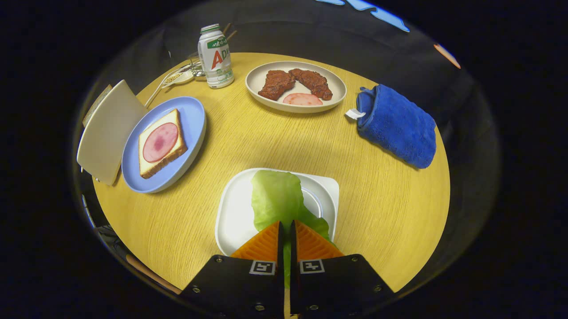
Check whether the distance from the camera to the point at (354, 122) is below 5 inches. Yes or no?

no

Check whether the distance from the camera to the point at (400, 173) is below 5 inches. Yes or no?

no

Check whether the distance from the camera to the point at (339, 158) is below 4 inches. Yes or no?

no

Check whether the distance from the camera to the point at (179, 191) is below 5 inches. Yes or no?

no

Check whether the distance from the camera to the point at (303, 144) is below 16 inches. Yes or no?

yes

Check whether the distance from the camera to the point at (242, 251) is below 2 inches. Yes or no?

no

